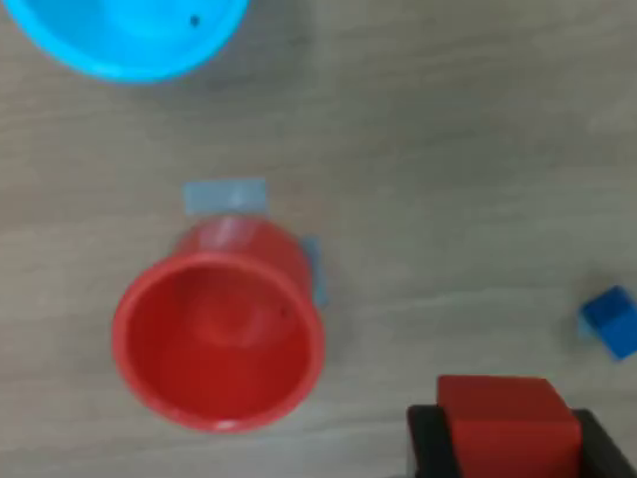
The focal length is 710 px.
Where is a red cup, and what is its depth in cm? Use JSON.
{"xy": [220, 338], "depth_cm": 39.4}
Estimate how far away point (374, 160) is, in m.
0.372
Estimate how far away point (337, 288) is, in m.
0.397
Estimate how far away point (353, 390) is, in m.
0.420
